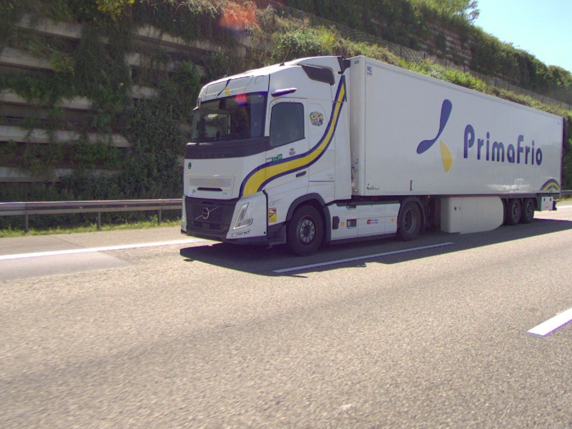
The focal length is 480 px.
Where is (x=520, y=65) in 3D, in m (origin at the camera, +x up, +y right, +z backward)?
(17.47, 28.33, -60.33)

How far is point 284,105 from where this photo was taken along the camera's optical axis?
350 inches

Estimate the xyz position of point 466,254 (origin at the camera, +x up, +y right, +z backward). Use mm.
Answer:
(-748, 3514, -9924)

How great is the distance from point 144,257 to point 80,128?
30.1 ft

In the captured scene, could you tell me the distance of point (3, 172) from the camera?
13.9m

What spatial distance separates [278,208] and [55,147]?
10003 millimetres

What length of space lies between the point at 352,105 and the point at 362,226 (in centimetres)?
251

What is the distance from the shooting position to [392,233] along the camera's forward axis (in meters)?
11.4

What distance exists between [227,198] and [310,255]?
1.94 metres

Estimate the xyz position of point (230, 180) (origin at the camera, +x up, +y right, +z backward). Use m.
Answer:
(0.63, -1.08, -9.33)

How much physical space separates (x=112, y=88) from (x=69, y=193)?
14.7 feet

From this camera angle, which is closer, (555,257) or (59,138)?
(555,257)

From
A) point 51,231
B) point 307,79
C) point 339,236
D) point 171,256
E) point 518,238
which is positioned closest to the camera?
point 171,256

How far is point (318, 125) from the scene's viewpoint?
9538 mm

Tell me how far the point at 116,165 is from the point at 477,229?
1187cm

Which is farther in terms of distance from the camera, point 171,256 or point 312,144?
point 312,144

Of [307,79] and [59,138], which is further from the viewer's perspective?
[59,138]

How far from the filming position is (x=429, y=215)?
506 inches

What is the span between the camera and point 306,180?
30.7 ft

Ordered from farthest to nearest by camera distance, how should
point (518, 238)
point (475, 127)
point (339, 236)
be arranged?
point (475, 127), point (518, 238), point (339, 236)

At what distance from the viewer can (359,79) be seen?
35.2ft

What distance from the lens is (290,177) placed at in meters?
9.05

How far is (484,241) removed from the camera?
1180cm
